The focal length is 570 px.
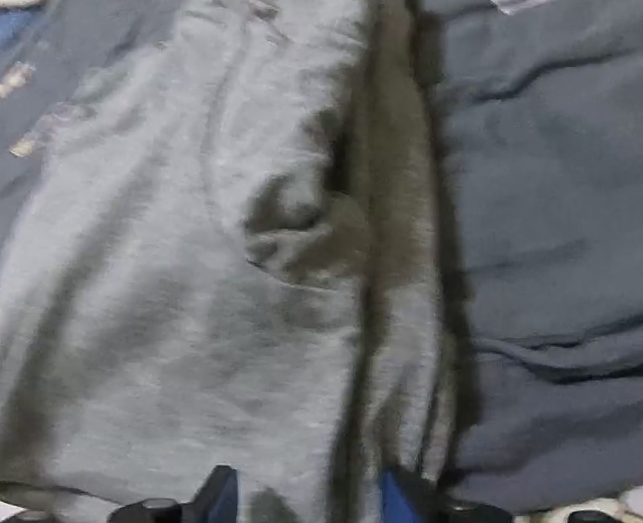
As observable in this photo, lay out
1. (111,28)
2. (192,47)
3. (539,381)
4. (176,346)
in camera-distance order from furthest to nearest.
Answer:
(111,28)
(192,47)
(176,346)
(539,381)

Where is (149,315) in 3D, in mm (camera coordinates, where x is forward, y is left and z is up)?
(189, 59, -18)

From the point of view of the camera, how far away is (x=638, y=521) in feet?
0.413

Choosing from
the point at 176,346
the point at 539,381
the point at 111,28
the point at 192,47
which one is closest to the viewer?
the point at 539,381

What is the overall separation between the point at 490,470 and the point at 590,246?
75 millimetres

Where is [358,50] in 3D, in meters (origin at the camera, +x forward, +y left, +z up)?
(0.190, -0.013, 0.074)

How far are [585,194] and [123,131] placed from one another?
0.222 m

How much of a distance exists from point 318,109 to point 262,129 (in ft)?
0.066

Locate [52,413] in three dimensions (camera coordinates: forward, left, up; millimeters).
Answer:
(221, 116, -63)

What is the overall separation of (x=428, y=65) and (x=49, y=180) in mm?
226

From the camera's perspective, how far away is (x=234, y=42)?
243 mm

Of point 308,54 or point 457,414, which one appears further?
point 308,54

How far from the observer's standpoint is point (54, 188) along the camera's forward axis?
0.985ft

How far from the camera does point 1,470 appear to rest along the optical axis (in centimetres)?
22.7

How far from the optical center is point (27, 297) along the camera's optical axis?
0.230m

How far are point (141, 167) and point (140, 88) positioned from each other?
0.110 metres

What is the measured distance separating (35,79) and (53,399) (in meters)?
0.578

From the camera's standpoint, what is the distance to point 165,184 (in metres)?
0.207

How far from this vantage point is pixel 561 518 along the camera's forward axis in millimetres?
139

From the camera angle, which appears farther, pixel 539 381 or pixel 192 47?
pixel 192 47

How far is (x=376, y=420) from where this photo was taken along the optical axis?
152 millimetres

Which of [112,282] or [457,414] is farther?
[112,282]

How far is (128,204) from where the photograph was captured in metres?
0.215
